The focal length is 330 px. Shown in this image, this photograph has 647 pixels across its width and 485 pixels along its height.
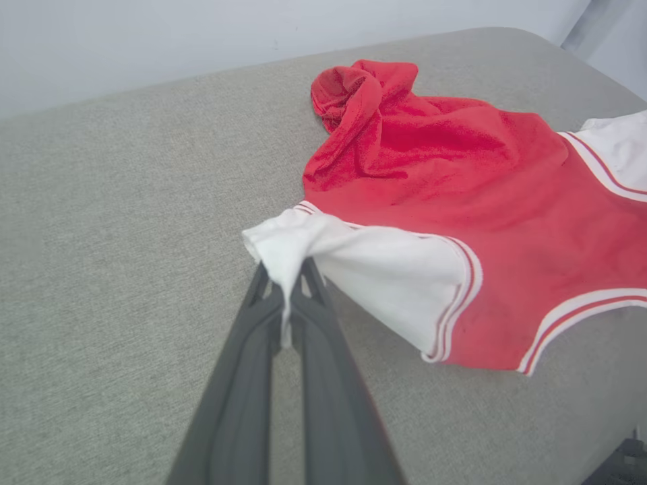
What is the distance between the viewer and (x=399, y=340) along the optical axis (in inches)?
9.44

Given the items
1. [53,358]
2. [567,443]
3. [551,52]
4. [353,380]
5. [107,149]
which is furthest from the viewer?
[551,52]

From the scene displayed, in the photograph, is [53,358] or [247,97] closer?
[53,358]

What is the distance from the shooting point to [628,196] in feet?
1.054

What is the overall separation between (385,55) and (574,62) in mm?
337

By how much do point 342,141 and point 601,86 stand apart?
48.8 cm

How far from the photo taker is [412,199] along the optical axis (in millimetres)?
291

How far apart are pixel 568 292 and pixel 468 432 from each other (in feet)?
0.462

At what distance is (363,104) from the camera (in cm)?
28.4

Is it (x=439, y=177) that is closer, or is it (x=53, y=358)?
(x=53, y=358)

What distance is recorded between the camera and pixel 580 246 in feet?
0.955

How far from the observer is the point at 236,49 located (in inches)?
21.03

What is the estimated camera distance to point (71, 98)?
0.461 m

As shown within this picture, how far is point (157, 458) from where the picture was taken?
0.180 meters

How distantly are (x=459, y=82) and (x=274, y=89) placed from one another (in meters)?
0.245

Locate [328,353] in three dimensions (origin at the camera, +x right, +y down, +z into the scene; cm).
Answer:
(0.1, 2.3, 7.0)

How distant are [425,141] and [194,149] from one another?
223mm

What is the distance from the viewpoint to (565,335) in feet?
0.883

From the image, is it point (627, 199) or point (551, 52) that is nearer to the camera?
point (627, 199)

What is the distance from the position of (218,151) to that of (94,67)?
329 mm

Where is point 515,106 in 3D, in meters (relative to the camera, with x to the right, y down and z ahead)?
(0.241, -0.172, 0.419)

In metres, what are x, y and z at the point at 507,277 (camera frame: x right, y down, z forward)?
(0.143, 0.027, 0.265)

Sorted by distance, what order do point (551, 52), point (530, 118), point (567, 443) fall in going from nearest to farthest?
1. point (567, 443)
2. point (530, 118)
3. point (551, 52)
